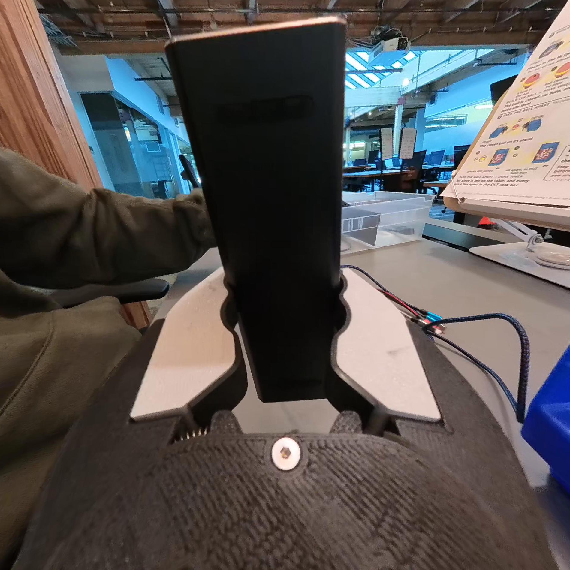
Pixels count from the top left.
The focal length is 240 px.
farther from viewpoint the grey flat tabletop near column 450, row 277 vs the blue plastic bin near column 556, row 411 ... The grey flat tabletop
true distance the blue plastic bin near column 556, row 411 to the surface at column 542, row 342 ... 0.17 m
camera range gap the surface at column 307, row 15 over the white stand near column 533, row 238 ... 3.55 m
the surface at column 542, row 342 range from camera ... 0.24 m
spatial distance the grey flat tabletop near column 450, row 277 to the white stand near column 533, row 238 ... 0.22 m
